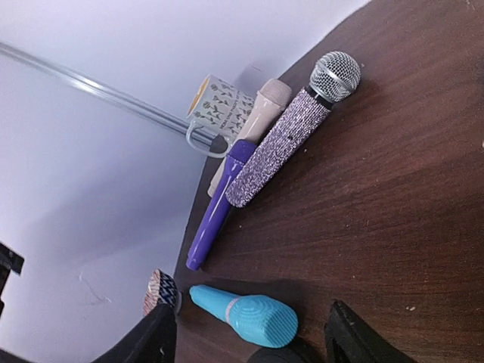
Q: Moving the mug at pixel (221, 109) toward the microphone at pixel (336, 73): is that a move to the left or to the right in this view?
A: right
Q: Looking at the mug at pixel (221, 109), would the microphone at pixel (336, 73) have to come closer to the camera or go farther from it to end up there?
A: farther
